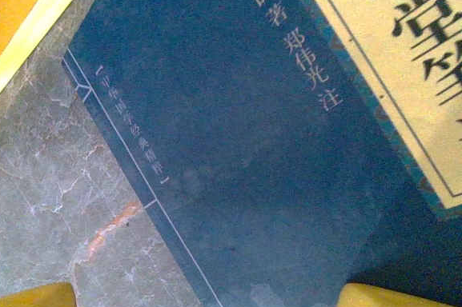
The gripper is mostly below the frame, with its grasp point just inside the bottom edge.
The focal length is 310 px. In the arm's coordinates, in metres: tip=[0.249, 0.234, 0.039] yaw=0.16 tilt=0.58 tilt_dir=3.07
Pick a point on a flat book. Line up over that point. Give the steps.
Flat book: at (270, 191)
Where the gripper would land: (244, 261)
Offset right in the image ≈ 0.008 m
Offset up in the image ≈ 0.028 m
Image right, in the arm's axes = (cos(yaw), sin(yaw)) = (cos(0.16), sin(0.16)) = (0.987, 0.159)
Image up, in the arm's axes = (-sin(yaw), cos(yaw)) = (-0.159, 0.987)
Move = offset right × image right + offset up × image up = 0.008 × (0.987, 0.159) + 0.028 × (-0.159, 0.987) = (0.003, 0.029) m
New position = tip + move = (0.249, 0.234) + (0.003, 0.029) = (0.252, 0.263) m
Length of the move = √(0.003² + 0.029²) = 0.029 m
Lined up to begin with (within 0.02 m)? 0.029 ≥ 0.02, so no
